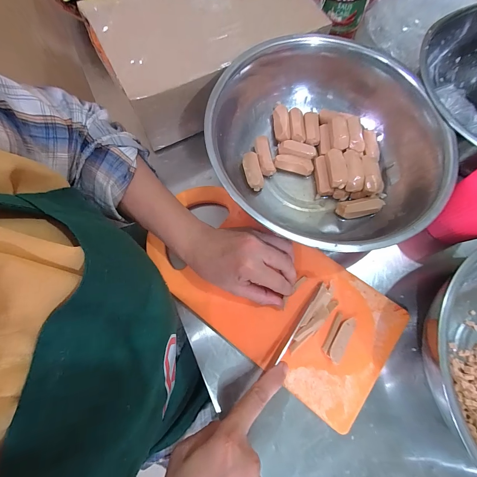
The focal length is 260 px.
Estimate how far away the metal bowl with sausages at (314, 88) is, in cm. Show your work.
Edges: (205, 145), (458, 146)
Real span ≈ 29.7 cm
Apparent span = √((458 − 205)² + (146 − 145)²) = 253 px
Distance = focal length × real span ÷ apparent span = 260 × 29.7 ÷ 253 = 30.5 cm
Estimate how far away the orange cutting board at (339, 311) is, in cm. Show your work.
Edges: (148, 234), (373, 387)
Real span ≈ 30.6 cm
Apparent span = √((373 − 148)² + (387 − 234)²) = 272 px
Distance = focal length × real span ÷ apparent span = 260 × 30.6 ÷ 272 = 29.2 cm
